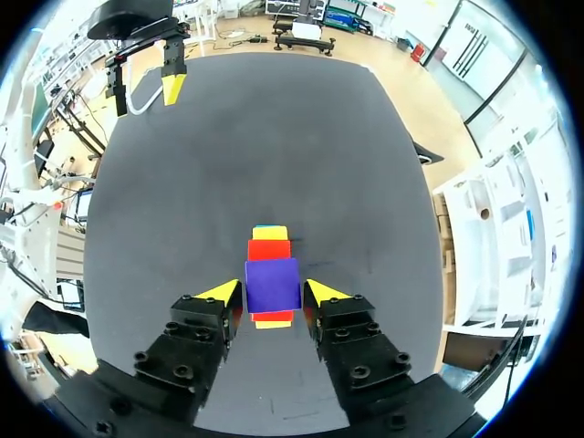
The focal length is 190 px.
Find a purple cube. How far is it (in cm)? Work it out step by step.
Position in the image: (272, 280)
Endpoints: (246, 287), (299, 283)
Span in pixels = √((299 - 246)² + (287 - 283)²) = 53 px
True span ≈ 3.1 cm
Distance from the camera = focal length · true span / span in pixels = 190 · 3.1 / 53 = 11.1 cm
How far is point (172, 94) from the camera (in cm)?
16.3
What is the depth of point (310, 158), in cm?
29.3
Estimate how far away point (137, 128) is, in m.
0.289
